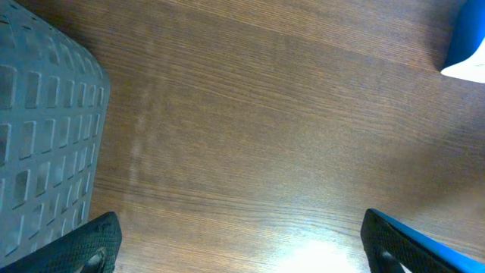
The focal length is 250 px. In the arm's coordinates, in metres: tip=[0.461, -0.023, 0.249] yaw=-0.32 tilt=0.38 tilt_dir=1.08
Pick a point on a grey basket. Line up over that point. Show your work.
Grey basket: at (54, 80)
Going straight down, the gripper lands at: (230, 144)
Offset right in the picture ≈ -0.148 m
Offset up in the picture ≈ 0.069 m
Picture right, in the arm's axes = (cos(yaw), sin(yaw)) = (cos(-0.32), sin(-0.32)) = (0.949, -0.315)
Picture up, in the arm's axes = (-sin(yaw), cos(yaw)) = (0.315, 0.949)
Move = offset right × picture right + offset up × picture up = -0.148 × (0.949, -0.315) + 0.069 × (0.315, 0.949) = (-0.119, 0.112) m
Target = tip + move = (0.461, -0.023) + (-0.119, 0.112) = (0.342, 0.089) m
Length of the move = √((-0.119)² + 0.112²) = 0.163 m
Lined up already (within 0.02 m)? 0.163 ≥ 0.02, so no
